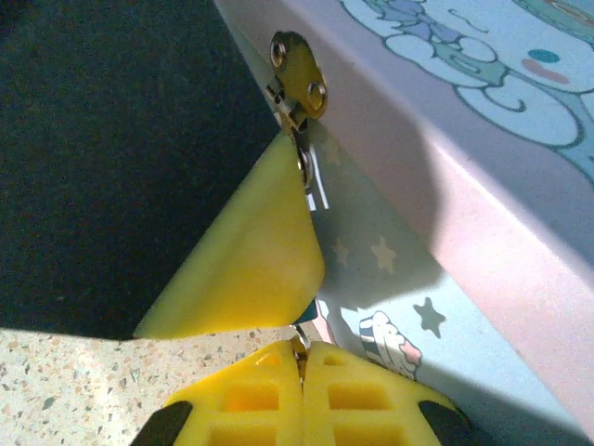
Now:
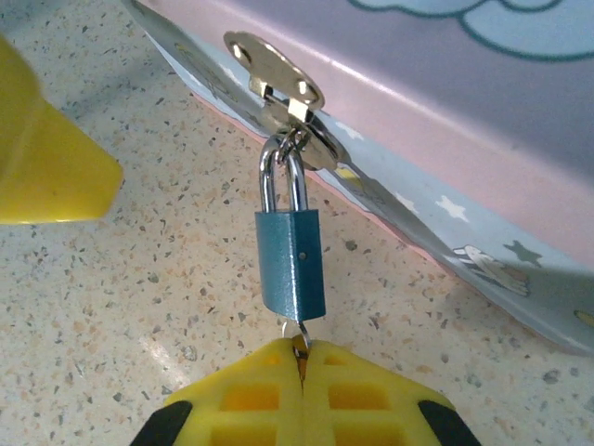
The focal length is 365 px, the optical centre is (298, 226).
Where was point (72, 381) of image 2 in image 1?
[125, 386]
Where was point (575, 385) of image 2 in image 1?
out of view
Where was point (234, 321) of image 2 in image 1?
hidden
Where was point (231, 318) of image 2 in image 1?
hidden
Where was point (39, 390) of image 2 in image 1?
[93, 388]
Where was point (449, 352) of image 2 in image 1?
hidden
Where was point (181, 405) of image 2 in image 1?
on the gripper
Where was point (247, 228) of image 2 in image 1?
hidden
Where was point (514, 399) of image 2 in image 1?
out of view
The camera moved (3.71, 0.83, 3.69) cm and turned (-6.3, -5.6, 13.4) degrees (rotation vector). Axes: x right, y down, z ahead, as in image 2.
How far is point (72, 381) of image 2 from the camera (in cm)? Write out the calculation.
Match in image 1: (125, 386)
Lens distortion: small
Without the rotation = (125, 386) rotated by (6.3, 5.6, -13.4) degrees = (207, 364)
Disparity in x = 207 - 72 = 135 px
Pixels from centre = 207 - 298 = -91 px
Depth = (focal length * move right - pixels from centre * move ahead) / disparity = (365 * 3.71 - (-91) * 3.69) / 135 = (1354.15 - (-335.79)) / 135 = 1689.94 / 135 = 12.5 cm
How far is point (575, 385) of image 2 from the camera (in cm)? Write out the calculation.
Match in image 1: out of view, so can't triangulate
Depth by eye ~ 9.1 cm
